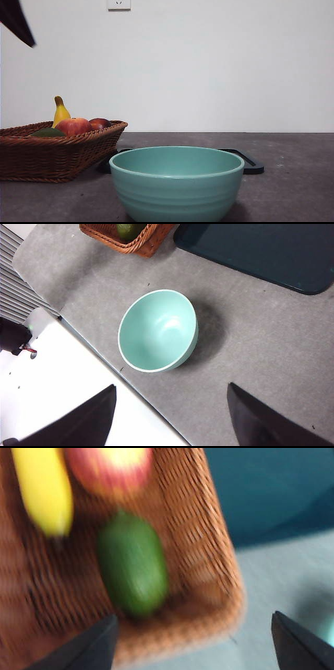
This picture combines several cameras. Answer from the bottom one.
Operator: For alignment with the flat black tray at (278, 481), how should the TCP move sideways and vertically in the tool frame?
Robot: right: 105 millimeters / up: 15 millimeters
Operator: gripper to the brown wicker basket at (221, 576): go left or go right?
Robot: right
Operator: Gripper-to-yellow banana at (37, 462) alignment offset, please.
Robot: left: 126 millimeters / up: 50 millimeters
